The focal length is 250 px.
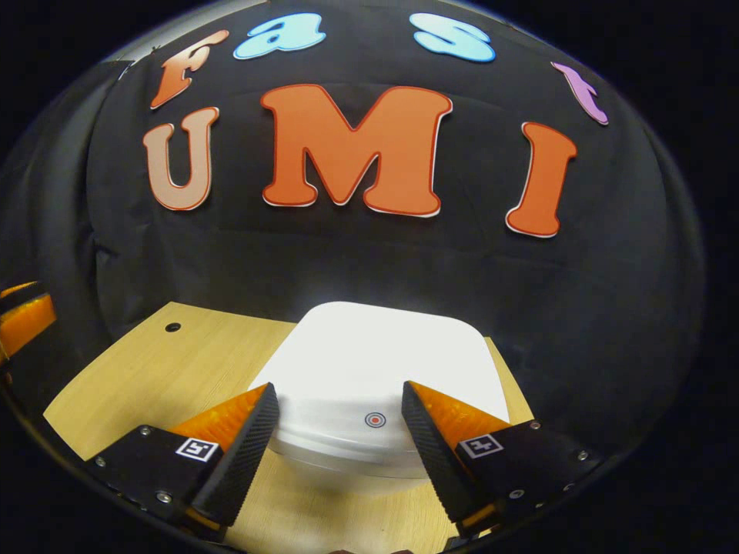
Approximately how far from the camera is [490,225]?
454 millimetres

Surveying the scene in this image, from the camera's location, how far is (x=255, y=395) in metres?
0.117

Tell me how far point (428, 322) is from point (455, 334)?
0.035m

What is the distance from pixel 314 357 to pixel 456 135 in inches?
17.98

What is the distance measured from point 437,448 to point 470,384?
4.93 inches

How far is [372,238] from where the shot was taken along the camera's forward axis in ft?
1.586

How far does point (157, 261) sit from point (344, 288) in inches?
21.89

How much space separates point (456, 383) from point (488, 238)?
0.390m

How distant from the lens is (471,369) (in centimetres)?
19.8

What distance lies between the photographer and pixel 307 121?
359 millimetres

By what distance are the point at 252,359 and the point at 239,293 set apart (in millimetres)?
219

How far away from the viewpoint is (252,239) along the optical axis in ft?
1.666

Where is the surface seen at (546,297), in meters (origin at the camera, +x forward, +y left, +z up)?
(0.526, -0.476, -0.055)

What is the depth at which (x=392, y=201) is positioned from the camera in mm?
431

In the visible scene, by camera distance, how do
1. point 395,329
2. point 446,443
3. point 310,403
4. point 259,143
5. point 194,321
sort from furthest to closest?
point 194,321
point 259,143
point 395,329
point 310,403
point 446,443

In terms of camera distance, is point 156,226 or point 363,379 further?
point 156,226

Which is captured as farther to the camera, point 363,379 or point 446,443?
point 363,379

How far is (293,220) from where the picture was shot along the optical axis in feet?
1.557

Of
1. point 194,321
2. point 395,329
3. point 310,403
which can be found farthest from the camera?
point 194,321

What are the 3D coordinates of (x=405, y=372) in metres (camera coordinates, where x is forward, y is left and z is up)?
(0.191, -0.032, -0.089)

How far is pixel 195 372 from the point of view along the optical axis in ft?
1.356

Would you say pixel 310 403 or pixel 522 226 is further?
pixel 522 226

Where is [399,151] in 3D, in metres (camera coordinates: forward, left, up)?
(0.380, -0.060, 0.250)
